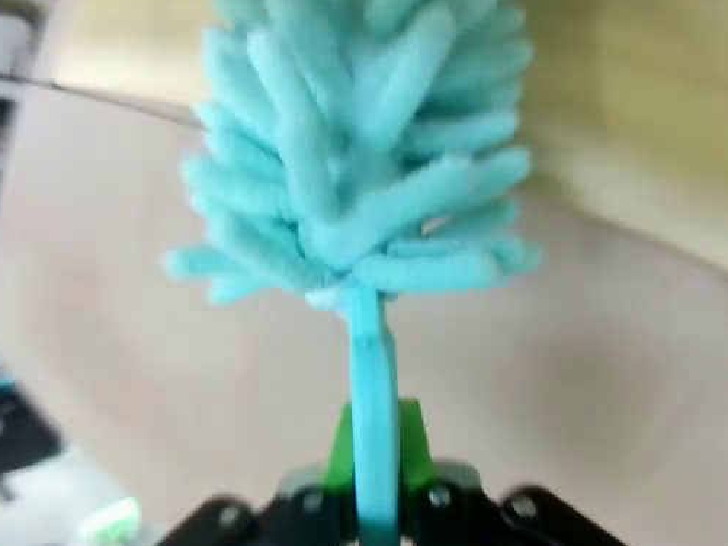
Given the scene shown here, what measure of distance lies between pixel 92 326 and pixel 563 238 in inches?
17.52

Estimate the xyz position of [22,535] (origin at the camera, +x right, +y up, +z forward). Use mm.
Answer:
(-433, -328, 503)

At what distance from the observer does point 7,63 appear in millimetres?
2142

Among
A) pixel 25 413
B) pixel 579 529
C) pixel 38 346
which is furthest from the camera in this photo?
pixel 25 413

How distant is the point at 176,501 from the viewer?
0.435m

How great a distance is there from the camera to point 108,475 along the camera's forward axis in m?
0.484

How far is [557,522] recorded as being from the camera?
90 mm

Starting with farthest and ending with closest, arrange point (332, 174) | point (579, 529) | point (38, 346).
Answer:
point (38, 346), point (332, 174), point (579, 529)

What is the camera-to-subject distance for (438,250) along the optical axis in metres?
0.123

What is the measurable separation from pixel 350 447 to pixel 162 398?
14.58 inches

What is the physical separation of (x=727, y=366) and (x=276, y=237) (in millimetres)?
263

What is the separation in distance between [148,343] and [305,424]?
0.176 metres

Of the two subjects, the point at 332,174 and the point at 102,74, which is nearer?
the point at 332,174

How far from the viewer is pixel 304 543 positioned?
0.300ft

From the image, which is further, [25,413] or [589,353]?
[25,413]

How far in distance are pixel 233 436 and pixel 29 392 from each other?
1.169ft

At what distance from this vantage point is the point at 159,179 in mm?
433

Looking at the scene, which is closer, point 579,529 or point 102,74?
point 579,529

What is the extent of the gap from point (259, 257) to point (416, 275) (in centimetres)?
3.8

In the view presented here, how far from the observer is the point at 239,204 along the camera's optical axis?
0.124m

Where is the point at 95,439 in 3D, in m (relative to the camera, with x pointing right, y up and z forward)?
(-0.288, -0.176, 0.490)

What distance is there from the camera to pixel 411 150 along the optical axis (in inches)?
4.93

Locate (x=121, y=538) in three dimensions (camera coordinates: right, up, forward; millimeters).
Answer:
(-351, -380, 631)
